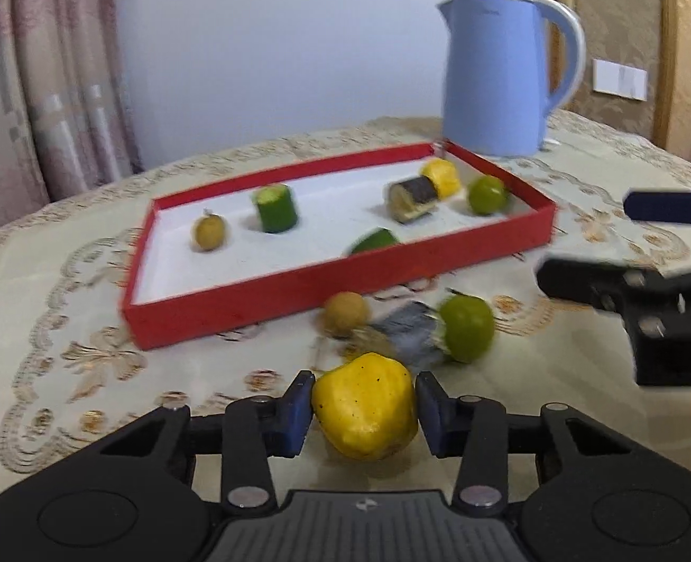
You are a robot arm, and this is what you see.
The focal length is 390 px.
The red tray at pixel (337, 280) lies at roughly 24.1 cm from the camera.
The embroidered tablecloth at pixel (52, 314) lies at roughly 27.2 cm from the camera.
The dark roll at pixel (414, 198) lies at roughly 31.7 cm from the camera.
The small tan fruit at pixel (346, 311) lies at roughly 22.0 cm from the camera.
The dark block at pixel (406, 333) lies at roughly 18.4 cm from the camera.
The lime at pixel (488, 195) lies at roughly 32.1 cm from the camera.
